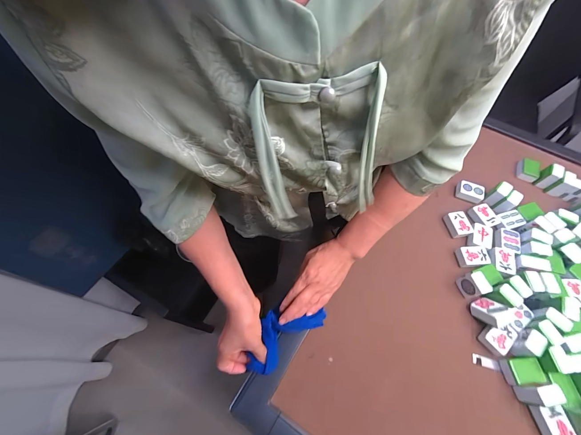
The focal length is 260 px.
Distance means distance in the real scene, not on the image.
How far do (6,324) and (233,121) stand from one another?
1.225 meters

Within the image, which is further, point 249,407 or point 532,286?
point 532,286

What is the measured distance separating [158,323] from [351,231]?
0.962m

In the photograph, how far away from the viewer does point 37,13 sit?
0.154 metres

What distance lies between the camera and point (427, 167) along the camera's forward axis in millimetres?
345

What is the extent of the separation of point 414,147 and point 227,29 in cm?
19.2

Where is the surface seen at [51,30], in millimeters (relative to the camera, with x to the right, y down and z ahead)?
(-147, -115, 160)

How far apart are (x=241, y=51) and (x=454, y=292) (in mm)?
563

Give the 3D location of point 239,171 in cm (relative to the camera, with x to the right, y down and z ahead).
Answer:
(-5.1, -4.7, 26.2)

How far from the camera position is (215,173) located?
0.836ft

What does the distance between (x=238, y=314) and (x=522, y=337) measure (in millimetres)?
489

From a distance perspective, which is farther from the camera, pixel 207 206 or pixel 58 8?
pixel 207 206

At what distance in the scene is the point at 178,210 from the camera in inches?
14.06

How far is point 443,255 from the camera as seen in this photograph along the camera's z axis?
551mm

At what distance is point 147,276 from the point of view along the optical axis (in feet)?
2.485

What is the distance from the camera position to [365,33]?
17.4 centimetres

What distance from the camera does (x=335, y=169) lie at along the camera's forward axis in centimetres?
25.1

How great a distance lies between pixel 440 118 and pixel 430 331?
0.439m

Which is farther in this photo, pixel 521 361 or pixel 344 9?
pixel 521 361

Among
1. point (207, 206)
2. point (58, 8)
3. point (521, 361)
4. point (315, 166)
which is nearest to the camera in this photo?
point (58, 8)

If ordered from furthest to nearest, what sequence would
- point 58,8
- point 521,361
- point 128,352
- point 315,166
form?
point 128,352
point 521,361
point 315,166
point 58,8

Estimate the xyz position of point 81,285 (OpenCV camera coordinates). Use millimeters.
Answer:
(-528, 172, 655)

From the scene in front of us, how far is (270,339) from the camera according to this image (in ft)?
1.474
